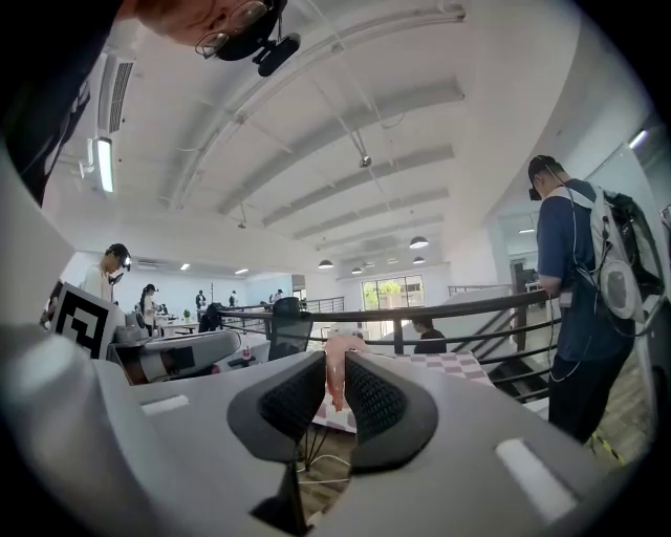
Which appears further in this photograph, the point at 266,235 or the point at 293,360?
the point at 266,235

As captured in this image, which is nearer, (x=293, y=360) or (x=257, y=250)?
(x=293, y=360)

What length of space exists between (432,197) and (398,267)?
2910 millimetres

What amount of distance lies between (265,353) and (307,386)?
161.8 cm

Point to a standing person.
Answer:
(581, 305)

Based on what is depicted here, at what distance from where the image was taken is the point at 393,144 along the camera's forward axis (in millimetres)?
2386

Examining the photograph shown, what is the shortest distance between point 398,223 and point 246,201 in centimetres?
471.5

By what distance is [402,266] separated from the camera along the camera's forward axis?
5893 millimetres

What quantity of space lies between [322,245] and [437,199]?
4377 mm

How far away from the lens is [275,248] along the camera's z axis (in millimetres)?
5103

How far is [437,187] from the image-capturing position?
3516 mm

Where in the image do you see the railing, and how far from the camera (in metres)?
[461, 307], 0.815 metres

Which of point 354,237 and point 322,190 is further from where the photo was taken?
point 354,237

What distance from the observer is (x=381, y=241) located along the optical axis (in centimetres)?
598.2

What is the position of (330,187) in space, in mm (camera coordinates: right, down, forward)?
(-111, -2100, 3645)

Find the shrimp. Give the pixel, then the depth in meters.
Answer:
(338,358), 0.098 meters

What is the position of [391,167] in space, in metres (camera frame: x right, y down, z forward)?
(1.216, -2.262, 2.952)

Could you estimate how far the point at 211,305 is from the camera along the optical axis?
2.166 m

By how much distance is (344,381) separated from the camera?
93 millimetres

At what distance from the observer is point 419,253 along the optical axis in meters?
5.689
